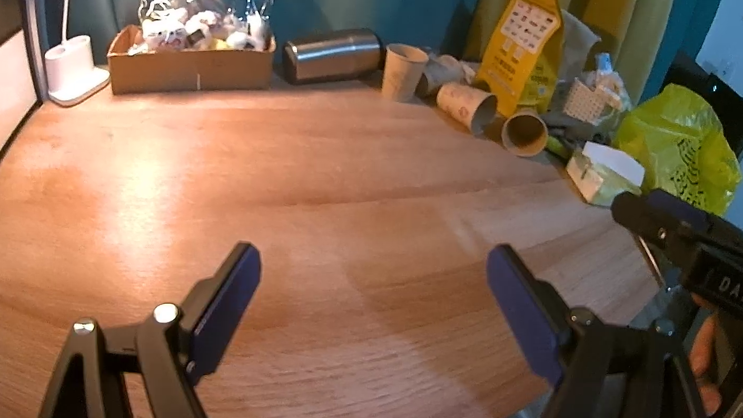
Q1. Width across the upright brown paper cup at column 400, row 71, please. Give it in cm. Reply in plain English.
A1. The estimated width of the upright brown paper cup at column 400, row 71 is 6.1 cm.

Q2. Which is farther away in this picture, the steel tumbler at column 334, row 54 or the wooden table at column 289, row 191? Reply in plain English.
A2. Depth comparison of the steel tumbler at column 334, row 54 and the wooden table at column 289, row 191: the farther is the steel tumbler.

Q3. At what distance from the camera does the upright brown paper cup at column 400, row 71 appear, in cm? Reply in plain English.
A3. The upright brown paper cup at column 400, row 71 sits 49.7 cm from the camera.

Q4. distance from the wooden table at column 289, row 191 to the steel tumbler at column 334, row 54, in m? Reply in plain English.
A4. A string stretched from the wooden table at column 289, row 191 to the steel tumbler at column 334, row 54 would measure 0.269 m.

